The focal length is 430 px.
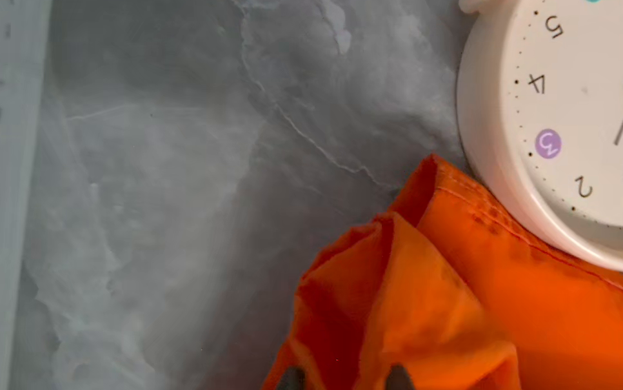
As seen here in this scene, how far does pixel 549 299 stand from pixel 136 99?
18.0 cm

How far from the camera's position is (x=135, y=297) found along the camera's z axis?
0.595ft

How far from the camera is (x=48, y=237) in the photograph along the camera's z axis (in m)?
0.178

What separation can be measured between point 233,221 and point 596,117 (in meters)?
0.145

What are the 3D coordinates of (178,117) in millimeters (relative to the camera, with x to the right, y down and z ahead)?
(-53, -30, 176)

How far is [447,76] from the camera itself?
0.177 meters

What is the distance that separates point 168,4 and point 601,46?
16.8cm

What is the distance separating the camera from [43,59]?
0.172m

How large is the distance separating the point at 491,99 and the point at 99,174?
5.92 inches

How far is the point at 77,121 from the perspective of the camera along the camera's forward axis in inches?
6.88

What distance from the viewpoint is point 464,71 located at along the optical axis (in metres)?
0.169

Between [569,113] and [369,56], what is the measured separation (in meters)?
0.080

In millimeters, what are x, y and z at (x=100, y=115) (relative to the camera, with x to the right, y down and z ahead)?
(-81, -30, 175)

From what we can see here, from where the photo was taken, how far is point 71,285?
0.590ft

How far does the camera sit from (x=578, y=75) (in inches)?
5.88

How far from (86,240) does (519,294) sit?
16.9cm

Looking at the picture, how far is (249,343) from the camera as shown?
0.604ft

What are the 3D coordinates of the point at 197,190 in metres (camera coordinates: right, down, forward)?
(-0.045, -0.003, 0.179)
